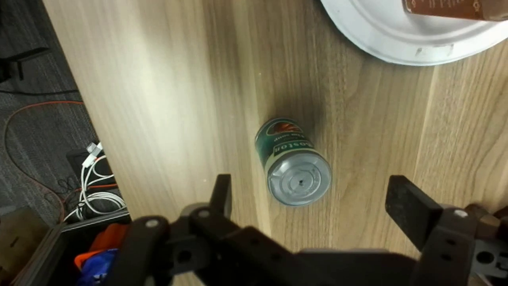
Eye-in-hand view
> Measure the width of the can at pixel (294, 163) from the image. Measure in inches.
1.6 in
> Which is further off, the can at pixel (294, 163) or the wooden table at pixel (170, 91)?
the wooden table
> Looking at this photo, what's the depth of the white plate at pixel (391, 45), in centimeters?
21.2 cm
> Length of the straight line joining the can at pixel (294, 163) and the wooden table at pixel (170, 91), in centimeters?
10.9 cm
